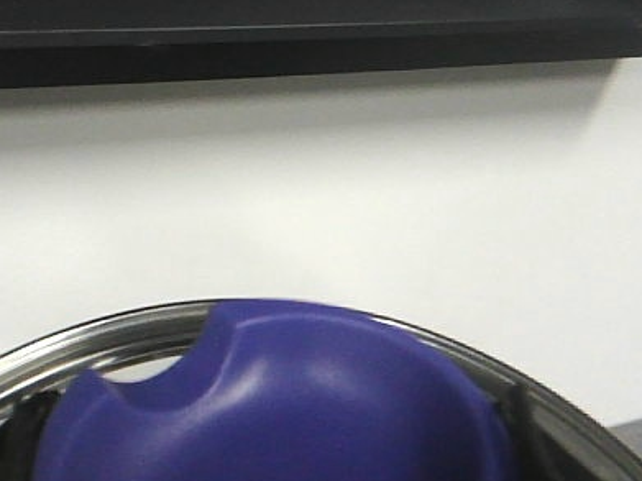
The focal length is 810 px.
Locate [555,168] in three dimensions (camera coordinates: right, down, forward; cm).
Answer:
(14.5, -4.5, 51.0)

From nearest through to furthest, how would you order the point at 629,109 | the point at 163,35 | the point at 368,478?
the point at 368,478 → the point at 163,35 → the point at 629,109

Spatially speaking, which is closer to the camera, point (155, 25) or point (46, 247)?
point (155, 25)

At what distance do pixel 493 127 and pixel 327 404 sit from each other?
38.1 cm

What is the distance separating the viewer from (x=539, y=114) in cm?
48.8

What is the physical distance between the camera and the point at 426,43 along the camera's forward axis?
14.50 inches

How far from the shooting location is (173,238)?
0.423 meters

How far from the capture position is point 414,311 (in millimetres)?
512

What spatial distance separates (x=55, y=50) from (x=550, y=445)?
252mm

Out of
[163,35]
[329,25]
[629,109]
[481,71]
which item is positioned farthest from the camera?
[629,109]

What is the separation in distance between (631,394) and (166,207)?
405 millimetres

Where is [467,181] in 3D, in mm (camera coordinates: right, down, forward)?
(87, -35, 487)

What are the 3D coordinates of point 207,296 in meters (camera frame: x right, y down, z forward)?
(-0.063, 0.031, 0.445)

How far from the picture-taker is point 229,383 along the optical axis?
0.398ft

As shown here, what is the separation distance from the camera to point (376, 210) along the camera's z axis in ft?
1.541

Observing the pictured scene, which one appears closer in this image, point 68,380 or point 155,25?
point 68,380

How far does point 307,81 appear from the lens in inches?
16.55

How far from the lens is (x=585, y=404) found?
2.017ft

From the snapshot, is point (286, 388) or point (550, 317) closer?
point (286, 388)

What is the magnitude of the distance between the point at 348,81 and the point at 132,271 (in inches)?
6.01

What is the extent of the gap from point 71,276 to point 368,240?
0.560ft

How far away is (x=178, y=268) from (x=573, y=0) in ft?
0.792

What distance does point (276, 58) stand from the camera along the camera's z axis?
0.341m
